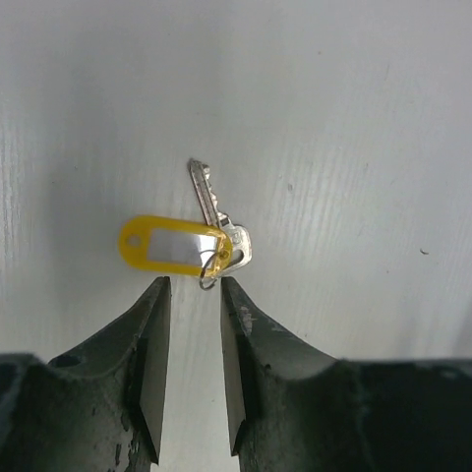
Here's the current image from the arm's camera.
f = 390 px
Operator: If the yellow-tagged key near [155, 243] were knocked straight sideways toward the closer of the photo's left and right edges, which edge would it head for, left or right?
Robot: left
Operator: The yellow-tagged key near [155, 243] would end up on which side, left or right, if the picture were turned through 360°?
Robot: left
